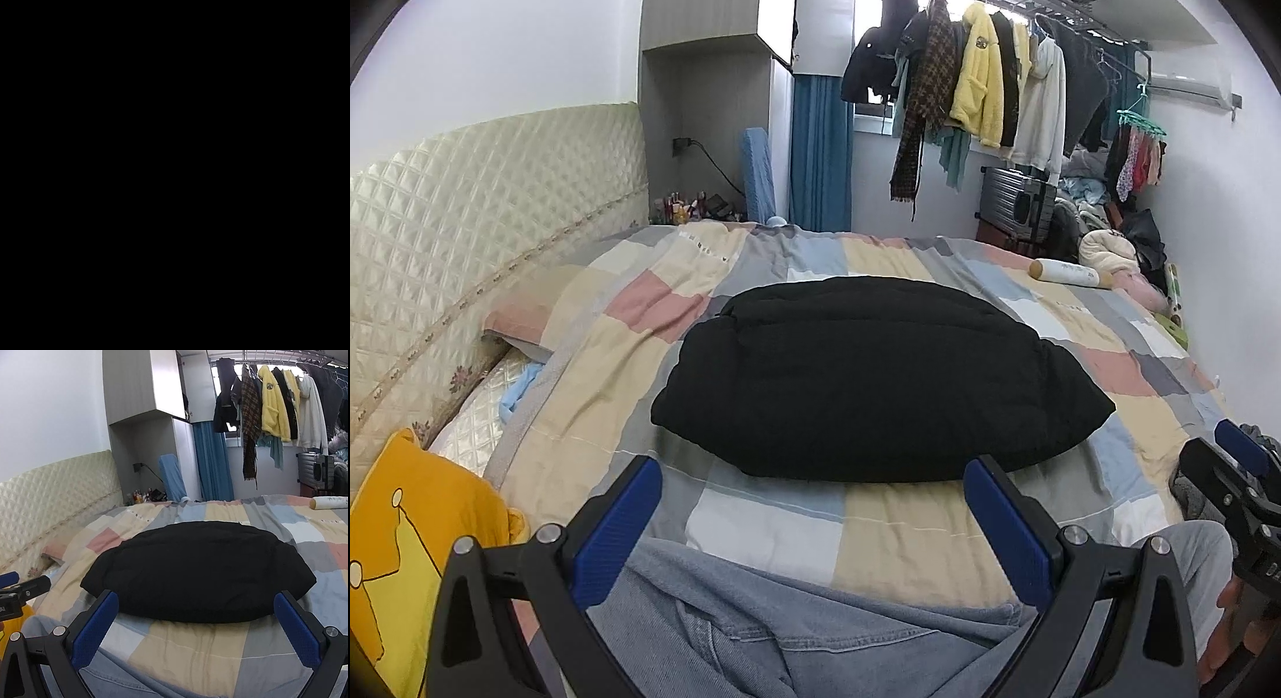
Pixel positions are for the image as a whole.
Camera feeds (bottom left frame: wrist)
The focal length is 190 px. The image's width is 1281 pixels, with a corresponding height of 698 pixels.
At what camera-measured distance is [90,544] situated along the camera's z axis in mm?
786

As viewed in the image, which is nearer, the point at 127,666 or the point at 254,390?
the point at 127,666

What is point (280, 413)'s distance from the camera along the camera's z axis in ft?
3.474

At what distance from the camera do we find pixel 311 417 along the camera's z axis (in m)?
1.047

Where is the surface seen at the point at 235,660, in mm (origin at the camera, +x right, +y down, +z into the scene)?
(110, 258, 266)

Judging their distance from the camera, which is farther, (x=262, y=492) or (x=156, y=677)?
(x=262, y=492)

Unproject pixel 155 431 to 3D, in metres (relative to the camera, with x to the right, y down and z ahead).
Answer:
(-0.191, -0.869, 1.588)

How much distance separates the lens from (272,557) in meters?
0.365

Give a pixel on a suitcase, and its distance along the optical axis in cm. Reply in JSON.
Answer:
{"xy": [316, 469], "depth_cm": 146.0}

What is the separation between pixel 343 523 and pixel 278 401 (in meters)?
1.055

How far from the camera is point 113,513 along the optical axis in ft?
3.523

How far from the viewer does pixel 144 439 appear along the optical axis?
1649 millimetres

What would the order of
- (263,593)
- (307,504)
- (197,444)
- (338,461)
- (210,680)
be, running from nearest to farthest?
1. (210,680)
2. (263,593)
3. (307,504)
4. (338,461)
5. (197,444)

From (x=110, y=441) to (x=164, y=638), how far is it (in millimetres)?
1480

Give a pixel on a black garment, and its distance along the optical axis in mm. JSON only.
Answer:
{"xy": [196, 572], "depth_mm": 386}

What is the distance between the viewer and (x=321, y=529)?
0.597 metres

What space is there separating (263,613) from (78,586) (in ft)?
1.926

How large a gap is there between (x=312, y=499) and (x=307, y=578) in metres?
0.753

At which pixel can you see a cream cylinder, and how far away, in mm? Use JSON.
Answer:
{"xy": [336, 503], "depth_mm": 726}

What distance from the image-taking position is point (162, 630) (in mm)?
375
